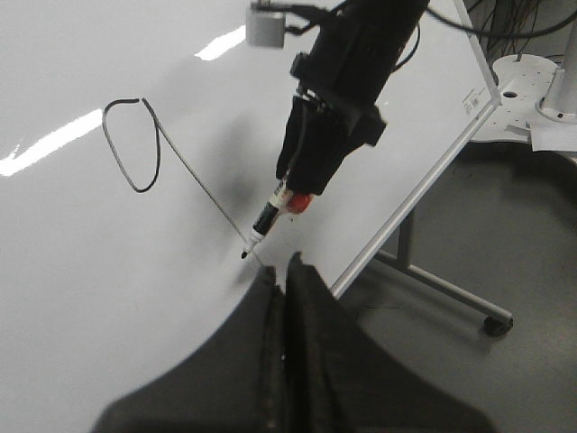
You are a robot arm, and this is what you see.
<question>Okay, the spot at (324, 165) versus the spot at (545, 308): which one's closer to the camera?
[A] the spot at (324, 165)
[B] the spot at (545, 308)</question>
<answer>[A]</answer>
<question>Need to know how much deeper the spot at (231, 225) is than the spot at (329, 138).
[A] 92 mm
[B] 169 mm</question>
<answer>[A]</answer>
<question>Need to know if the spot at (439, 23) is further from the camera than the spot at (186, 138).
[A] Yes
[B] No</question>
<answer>[A]</answer>
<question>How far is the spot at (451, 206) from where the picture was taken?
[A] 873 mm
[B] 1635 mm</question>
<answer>[B]</answer>
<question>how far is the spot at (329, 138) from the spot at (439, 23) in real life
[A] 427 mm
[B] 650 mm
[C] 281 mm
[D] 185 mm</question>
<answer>[A]</answer>
